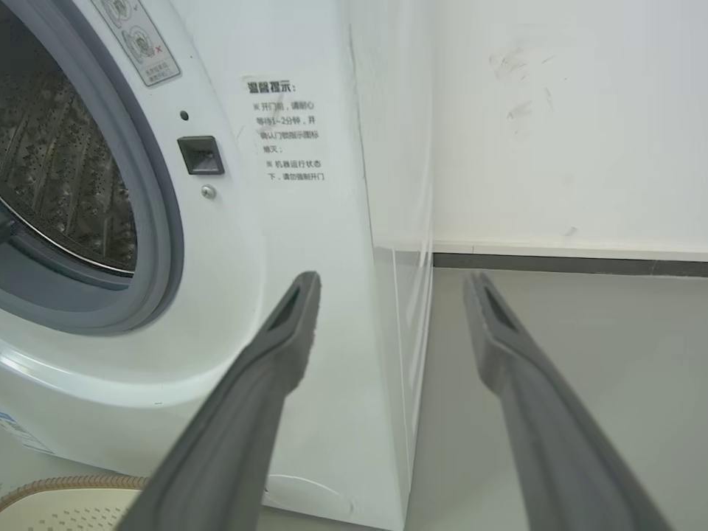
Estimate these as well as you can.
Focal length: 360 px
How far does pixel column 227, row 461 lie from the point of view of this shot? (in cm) ~6.3 cm
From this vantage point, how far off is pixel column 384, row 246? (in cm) ~23.1 cm
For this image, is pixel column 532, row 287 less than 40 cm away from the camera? no
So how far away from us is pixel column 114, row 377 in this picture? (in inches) ~15.6 in
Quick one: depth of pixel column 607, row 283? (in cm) ~77.2 cm
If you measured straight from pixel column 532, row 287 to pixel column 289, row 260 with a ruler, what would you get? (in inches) ~28.9 in
